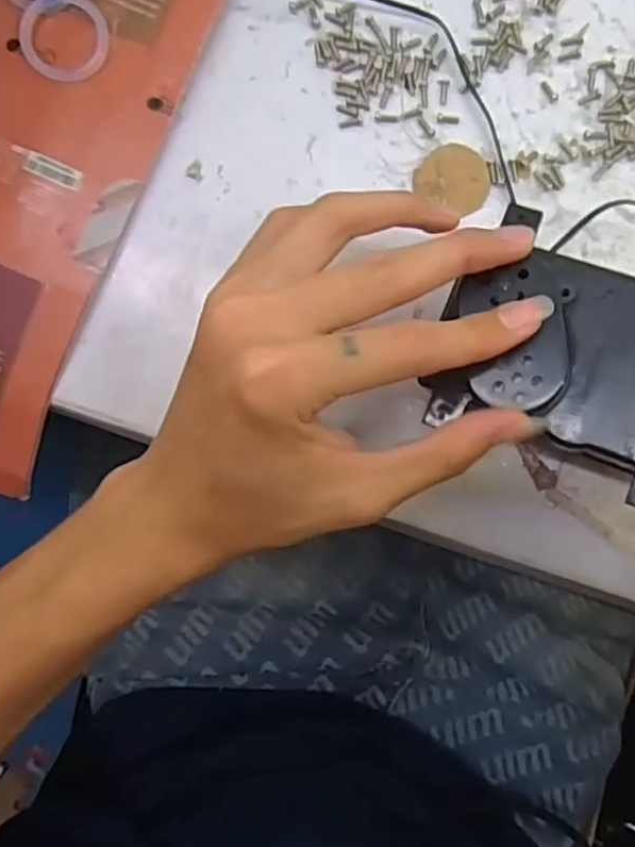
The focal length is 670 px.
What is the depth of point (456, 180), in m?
0.266
